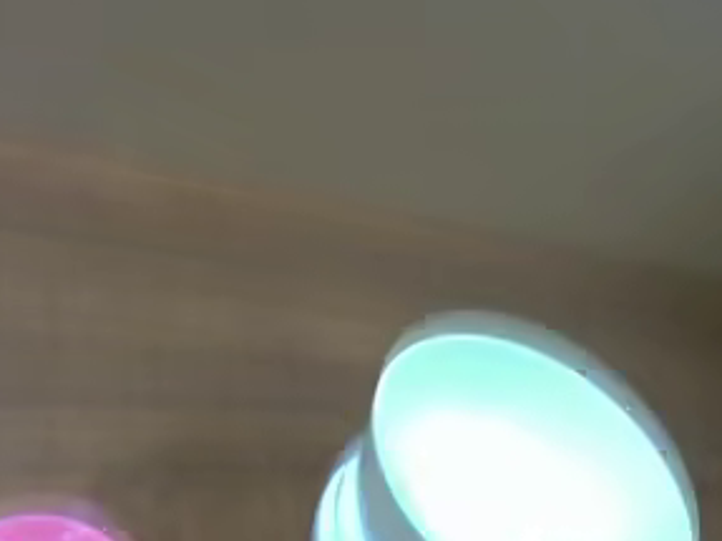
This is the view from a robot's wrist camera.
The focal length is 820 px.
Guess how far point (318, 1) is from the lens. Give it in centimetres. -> Approximately 56.0 cm
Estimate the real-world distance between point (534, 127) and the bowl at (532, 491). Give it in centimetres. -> Approximately 33.8 cm
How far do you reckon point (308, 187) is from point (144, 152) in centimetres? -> Approximately 12.5 cm
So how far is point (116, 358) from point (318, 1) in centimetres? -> Approximately 27.0 cm
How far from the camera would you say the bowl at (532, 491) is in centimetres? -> Approximately 43.2 cm
